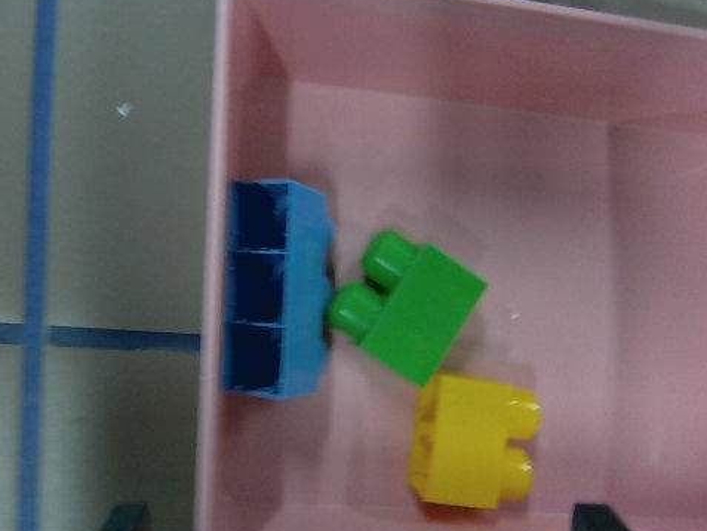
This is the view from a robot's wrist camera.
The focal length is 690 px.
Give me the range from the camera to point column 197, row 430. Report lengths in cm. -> 34.8
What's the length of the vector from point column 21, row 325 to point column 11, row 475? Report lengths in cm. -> 7.4
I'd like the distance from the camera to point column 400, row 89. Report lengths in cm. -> 36.8
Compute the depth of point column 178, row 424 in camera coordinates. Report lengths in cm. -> 34.6
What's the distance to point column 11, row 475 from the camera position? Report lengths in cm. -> 32.9
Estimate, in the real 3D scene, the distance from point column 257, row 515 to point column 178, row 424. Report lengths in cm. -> 6.0
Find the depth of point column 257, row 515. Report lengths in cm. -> 33.3
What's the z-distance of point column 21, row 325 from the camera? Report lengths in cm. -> 33.3
